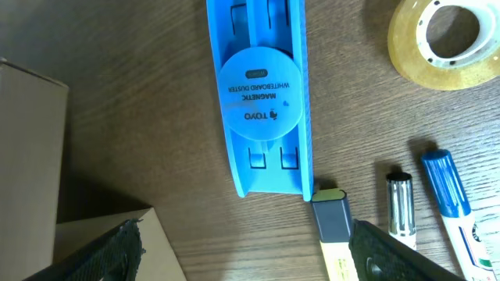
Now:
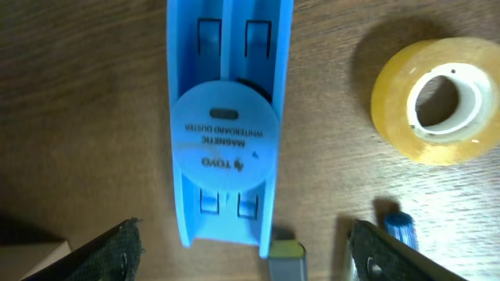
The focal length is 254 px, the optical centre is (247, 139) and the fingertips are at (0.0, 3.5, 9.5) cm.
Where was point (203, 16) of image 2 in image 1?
[234, 3]
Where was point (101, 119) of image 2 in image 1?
[169, 102]
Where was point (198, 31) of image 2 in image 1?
[232, 16]
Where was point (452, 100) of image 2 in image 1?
[473, 27]
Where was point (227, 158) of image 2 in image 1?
[263, 110]
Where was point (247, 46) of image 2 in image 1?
[270, 20]
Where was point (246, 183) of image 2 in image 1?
[281, 130]
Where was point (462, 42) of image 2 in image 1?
out of view
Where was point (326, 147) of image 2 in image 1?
[352, 95]
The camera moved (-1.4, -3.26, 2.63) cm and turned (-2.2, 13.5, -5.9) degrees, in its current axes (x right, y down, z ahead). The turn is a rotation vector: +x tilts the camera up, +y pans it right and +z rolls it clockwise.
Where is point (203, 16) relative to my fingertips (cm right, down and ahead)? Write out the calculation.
In image 1: (234, 3)
Lens distortion: small
Without the rotation = (234, 3) rotated by (2.2, -13.5, 5.9) degrees = (187, -19)
Shift in y = -19 - 16 = -35 px
Pixels from centre = -19 - 139 = -158 px
Depth = (focal length * move down - pixels from centre * move ahead) / shift = (254 * (-3.26) - (-158) * 2.63) / (-35) = (-828.04 - (-415.54)) / (-35) = -412.5 / (-35) = 11.8 cm
Right of the camera = (x - centre x) * depth / focal length = (203 - 247) * 11.8 / 254 = -2.0 cm
Down from the camera = (y - centre y) * depth / focal length = (16 - 139) * 11.8 / 254 = -5.7 cm
Offset = (right, down, depth) - fingertips = (-2.0, -5.7, 11.8) - (0.0, 3.5, 9.5) = (-2.0, -9.2, 2.3) cm
If I closed now, would that point be between the fingertips? no
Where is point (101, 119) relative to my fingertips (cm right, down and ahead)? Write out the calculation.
In image 1: (169, 102)
Lens distortion: small
Without the rotation = (169, 102) rotated by (2.2, -13.5, 5.9) degrees = (102, 75)
Shift in y = 75 - 119 = -44 px
Pixels from centre = 75 - 139 = -64 px
Depth = (focal length * move down - pixels from centre * move ahead) / shift = (254 * (-3.26) - (-64) * 2.63) / (-44) = (-828.04 - (-168.32)) / (-44) = -659.72 / (-44) = 15.0 cm
Right of the camera = (x - centre x) * depth / focal length = (101 - 247) * 15.0 / 254 = -8.6 cm
Down from the camera = (y - centre y) * depth / focal length = (119 - 139) * 15.0 / 254 = -1.2 cm
Offset = (right, down, depth) - fingertips = (-8.6, -1.2, 15.0) - (0.0, 3.5, 9.5) = (-8.6, -4.7, 5.5) cm
If I closed now, would that point be between the fingertips? no
